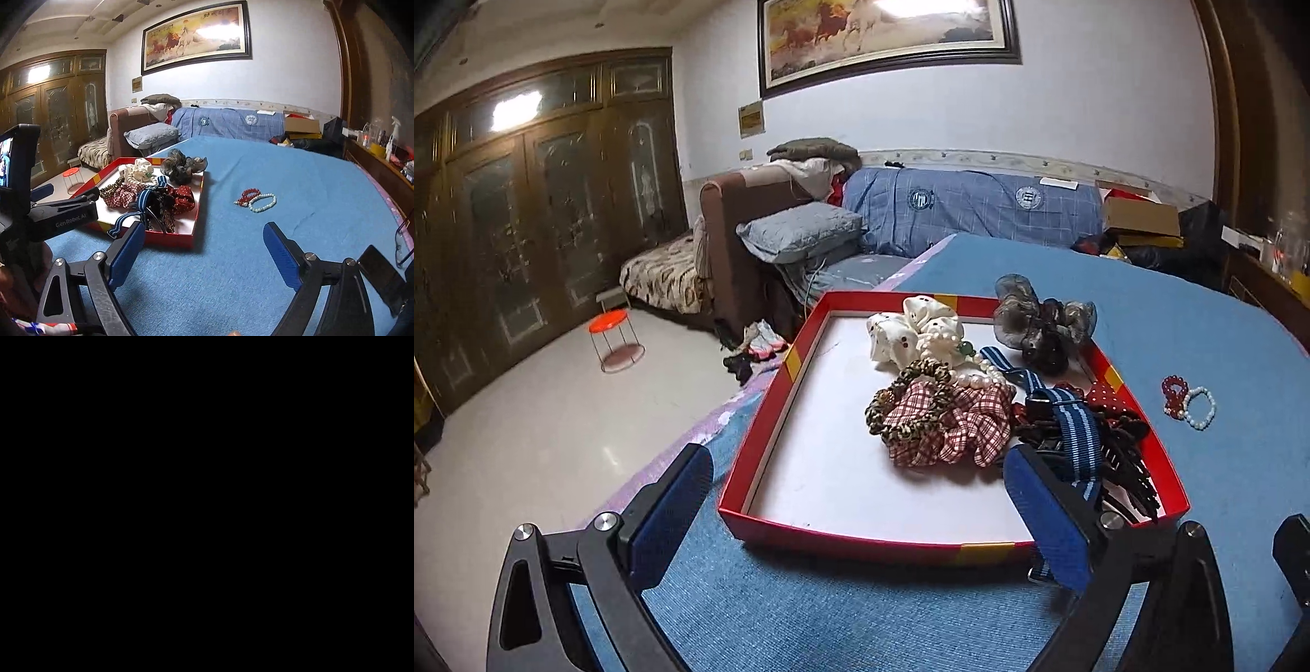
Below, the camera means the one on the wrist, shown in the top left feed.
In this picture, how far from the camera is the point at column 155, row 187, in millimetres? About 258 millimetres from the camera.
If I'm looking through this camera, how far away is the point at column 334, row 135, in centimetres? 105.7 centimetres or so.
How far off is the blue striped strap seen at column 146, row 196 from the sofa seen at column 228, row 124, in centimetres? Estimated: 164.4 centimetres.
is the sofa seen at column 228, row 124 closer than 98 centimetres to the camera No.
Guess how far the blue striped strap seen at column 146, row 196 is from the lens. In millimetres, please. Close to 232 millimetres.
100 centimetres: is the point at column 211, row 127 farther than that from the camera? Yes.
